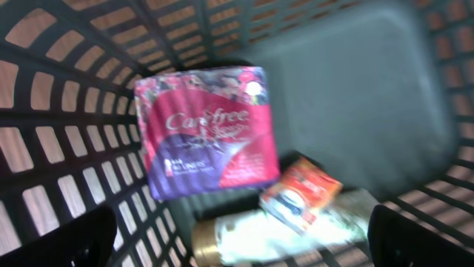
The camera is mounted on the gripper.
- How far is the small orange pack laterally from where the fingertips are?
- I'd say 6.6 cm to the right.
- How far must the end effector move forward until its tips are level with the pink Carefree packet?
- 13.7 cm forward.
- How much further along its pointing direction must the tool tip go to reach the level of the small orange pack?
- The small orange pack is 12.7 cm ahead.
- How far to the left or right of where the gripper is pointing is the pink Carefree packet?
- It's 2.5 cm to the left.
